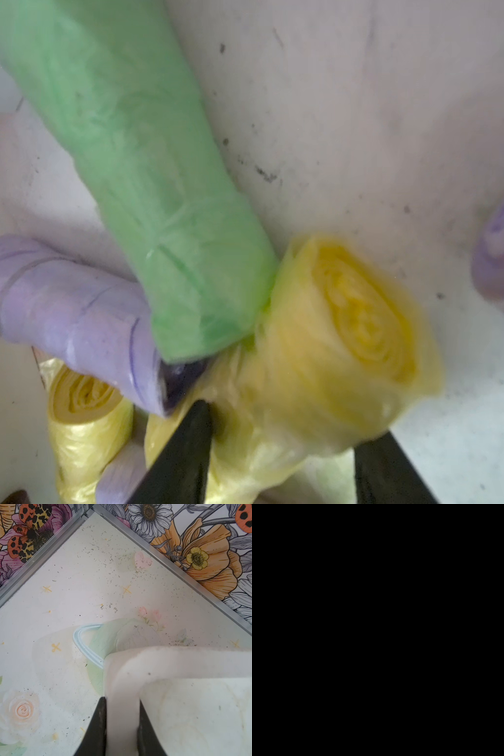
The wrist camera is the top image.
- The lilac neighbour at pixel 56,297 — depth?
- Depth: 4.9 inches.
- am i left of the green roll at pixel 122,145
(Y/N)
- N
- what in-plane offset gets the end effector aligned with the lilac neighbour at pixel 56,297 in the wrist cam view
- 3.4 inches left and 0.4 inches up should do it.
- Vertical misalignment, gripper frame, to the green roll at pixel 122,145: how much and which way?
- About 2.7 inches up.
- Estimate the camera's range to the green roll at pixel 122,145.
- That's 3.0 inches.
